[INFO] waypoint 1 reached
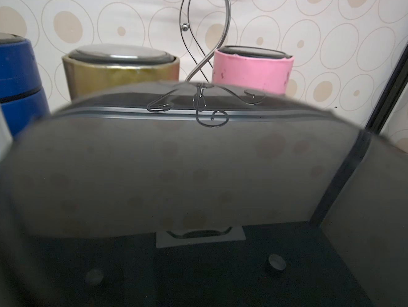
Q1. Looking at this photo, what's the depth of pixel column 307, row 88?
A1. approx. 607mm

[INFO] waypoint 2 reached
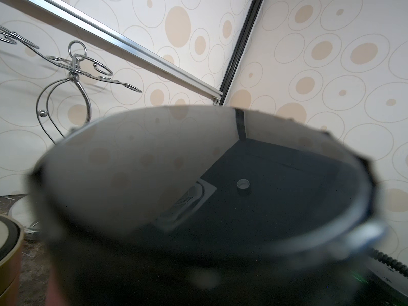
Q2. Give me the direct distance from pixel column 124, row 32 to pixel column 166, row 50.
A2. approx. 140mm

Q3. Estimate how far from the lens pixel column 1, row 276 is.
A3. approx. 102mm

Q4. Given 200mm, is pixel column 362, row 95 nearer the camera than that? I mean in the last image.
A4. nope

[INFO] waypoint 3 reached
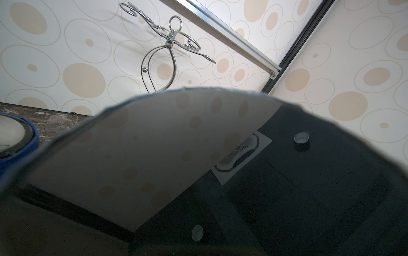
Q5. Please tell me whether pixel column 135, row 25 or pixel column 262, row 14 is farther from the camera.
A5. pixel column 262, row 14

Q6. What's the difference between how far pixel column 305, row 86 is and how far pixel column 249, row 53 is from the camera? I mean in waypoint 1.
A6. approx. 452mm

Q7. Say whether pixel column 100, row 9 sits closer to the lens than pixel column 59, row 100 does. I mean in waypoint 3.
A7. yep

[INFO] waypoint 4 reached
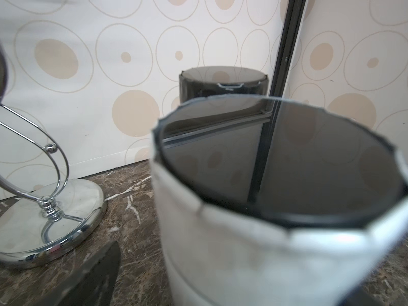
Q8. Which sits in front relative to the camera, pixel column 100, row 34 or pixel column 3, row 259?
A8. pixel column 3, row 259

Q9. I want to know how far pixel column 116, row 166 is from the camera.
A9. approx. 420mm

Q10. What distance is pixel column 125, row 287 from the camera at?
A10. approx. 209mm

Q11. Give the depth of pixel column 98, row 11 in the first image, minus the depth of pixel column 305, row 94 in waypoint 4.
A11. -73mm

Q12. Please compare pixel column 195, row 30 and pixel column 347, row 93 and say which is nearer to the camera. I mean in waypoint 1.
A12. pixel column 195, row 30

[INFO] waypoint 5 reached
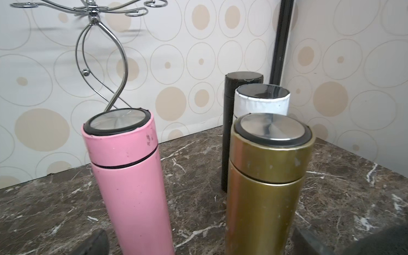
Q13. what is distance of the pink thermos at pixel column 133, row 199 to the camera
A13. approx. 170mm

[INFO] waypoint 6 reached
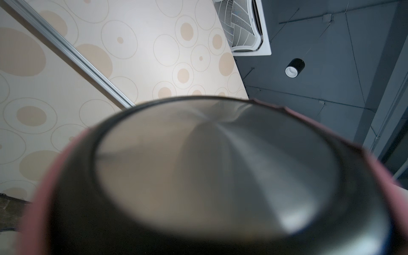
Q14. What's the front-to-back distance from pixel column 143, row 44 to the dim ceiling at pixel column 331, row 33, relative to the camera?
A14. approx. 1317mm

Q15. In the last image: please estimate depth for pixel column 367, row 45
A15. approx. 1637mm

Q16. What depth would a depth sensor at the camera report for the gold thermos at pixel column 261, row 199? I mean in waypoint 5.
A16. approx. 141mm

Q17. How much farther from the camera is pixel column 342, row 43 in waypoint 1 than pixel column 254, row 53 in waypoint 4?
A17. 93mm

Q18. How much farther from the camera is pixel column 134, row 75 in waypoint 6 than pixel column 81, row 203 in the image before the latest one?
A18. 157mm

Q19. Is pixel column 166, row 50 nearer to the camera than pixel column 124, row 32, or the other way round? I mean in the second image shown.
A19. pixel column 124, row 32

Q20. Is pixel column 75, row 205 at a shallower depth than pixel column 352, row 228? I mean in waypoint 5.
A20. nope

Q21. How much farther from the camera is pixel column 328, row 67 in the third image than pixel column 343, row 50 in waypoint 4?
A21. 197mm

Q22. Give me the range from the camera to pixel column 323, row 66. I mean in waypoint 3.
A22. approx. 600mm

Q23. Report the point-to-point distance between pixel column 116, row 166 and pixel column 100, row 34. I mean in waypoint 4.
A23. approx. 258mm

